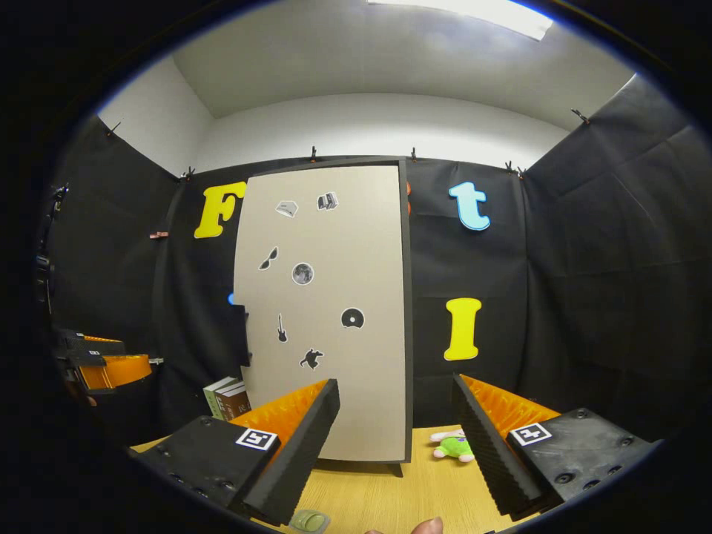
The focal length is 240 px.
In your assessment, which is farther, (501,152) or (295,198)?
(501,152)

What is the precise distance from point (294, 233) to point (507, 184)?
1092 millimetres

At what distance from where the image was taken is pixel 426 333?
1.043m

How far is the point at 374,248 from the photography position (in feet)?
1.527

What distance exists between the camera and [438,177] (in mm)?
1040

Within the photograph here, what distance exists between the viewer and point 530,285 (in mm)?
794

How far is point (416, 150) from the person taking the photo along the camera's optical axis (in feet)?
3.885

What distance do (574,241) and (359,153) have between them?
112.4 cm

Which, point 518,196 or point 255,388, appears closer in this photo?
point 255,388

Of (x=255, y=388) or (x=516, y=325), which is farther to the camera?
(x=516, y=325)

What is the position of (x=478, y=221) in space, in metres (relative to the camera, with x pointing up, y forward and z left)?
(0.248, 0.980, -0.562)

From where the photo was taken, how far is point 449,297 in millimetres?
1046

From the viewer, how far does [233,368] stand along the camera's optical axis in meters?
0.932

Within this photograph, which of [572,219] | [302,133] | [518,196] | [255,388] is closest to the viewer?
[255,388]

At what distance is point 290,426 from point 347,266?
391 millimetres

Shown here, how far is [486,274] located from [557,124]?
1767mm

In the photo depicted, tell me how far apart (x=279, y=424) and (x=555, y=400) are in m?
0.943

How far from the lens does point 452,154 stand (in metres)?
1.199

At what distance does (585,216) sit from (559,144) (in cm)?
34.1

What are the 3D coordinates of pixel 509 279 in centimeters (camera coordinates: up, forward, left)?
(-7.0, 98.8, -74.9)

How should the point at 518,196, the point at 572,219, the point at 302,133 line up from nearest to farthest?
1. the point at 572,219
2. the point at 518,196
3. the point at 302,133

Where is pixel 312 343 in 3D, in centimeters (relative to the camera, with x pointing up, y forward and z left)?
(-17.2, 45.1, 9.1)

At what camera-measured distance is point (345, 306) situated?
0.456 m
